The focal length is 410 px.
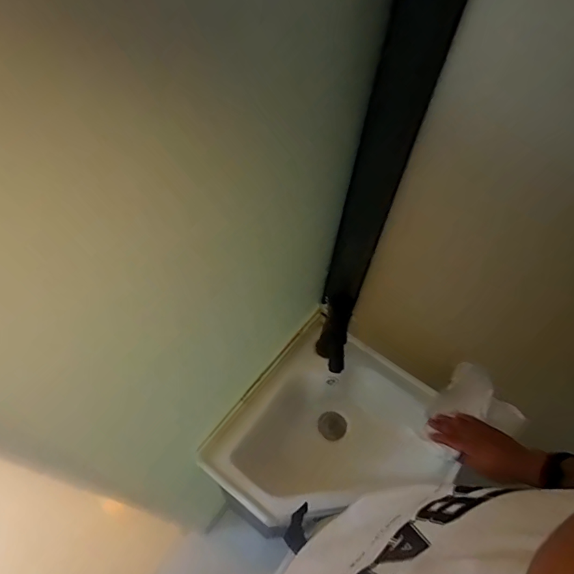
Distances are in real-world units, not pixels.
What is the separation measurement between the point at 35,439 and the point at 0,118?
0.505 m

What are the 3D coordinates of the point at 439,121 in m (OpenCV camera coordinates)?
(0.188, -0.204, 0.509)

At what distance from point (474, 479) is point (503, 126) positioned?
55.7cm

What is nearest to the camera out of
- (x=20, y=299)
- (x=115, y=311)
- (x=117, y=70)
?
(x=117, y=70)

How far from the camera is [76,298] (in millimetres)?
726

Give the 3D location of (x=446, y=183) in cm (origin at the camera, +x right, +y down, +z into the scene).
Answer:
(22.5, -14.6, 58.0)

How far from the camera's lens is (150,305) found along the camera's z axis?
0.787 meters

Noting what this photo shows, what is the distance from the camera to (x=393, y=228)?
2.328 ft

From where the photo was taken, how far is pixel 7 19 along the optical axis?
545 millimetres

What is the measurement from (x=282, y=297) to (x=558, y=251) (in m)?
0.461

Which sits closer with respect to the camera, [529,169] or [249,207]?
[529,169]

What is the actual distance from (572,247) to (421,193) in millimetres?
221

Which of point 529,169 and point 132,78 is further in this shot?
point 132,78

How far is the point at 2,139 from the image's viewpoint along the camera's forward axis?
618 millimetres

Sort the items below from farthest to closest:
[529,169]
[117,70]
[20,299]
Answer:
[20,299] > [117,70] > [529,169]

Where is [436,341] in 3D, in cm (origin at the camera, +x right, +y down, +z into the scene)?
(30.3, 11.0, 83.3)

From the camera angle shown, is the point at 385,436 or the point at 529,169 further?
the point at 385,436

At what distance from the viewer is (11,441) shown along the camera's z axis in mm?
662

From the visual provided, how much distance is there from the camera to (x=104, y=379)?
0.753m

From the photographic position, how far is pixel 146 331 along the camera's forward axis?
2.578 feet

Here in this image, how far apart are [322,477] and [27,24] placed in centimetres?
87.8

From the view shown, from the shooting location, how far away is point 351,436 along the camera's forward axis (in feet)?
2.716

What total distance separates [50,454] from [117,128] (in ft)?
1.794
